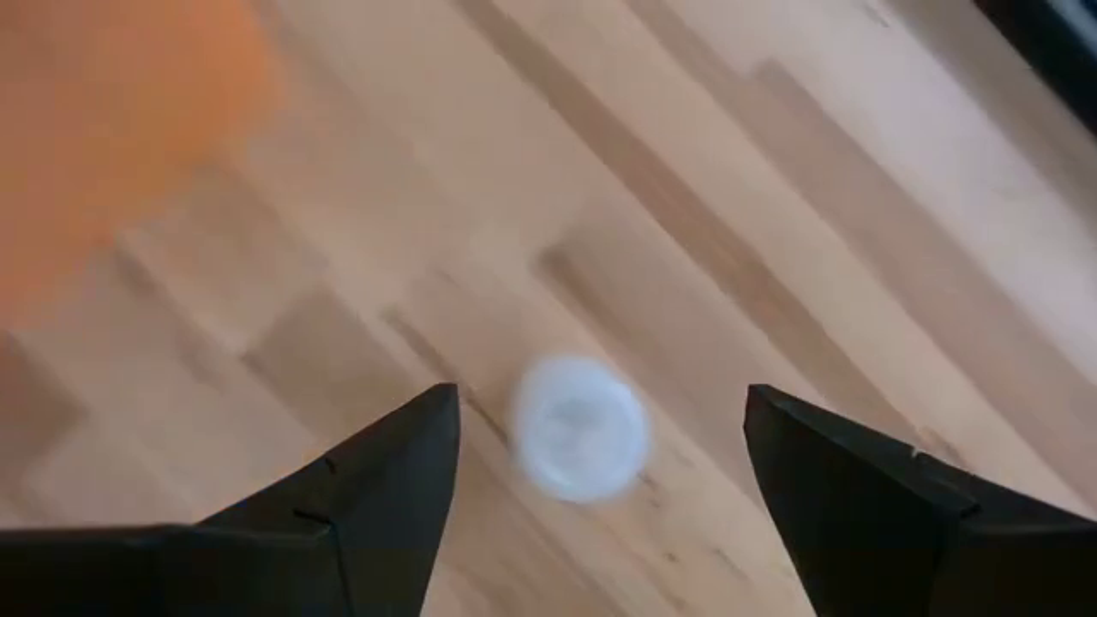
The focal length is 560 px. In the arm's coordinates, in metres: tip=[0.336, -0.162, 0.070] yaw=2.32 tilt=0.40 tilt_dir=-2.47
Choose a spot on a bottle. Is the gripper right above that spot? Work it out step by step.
Bottle: at (581, 427)
Going straight down, the gripper lands at: (598, 394)
Gap right in the image: about -0.004 m
Gap up in the image: about -0.007 m
Image right, in the arm's axes = (cos(yaw), sin(yaw)) = (cos(2.32), sin(2.32)) = (-0.681, 0.732)
Image up, in the arm's axes = (-sin(yaw), cos(yaw)) = (-0.732, -0.681)
Move = gap right * image right + gap up * image up = -0.004 * (-0.681, 0.732) + (-0.007) * (-0.732, -0.681) = (0.008, 0.002) m
Goal = tip + move = (0.336, -0.162) + (0.008, 0.002) = (0.344, -0.160) m
Length of the move = sqrt(0.008^2 + 0.002^2) = 0.008 m
Lined up (within 0.02 m)? 0.008 < 0.02, so yes
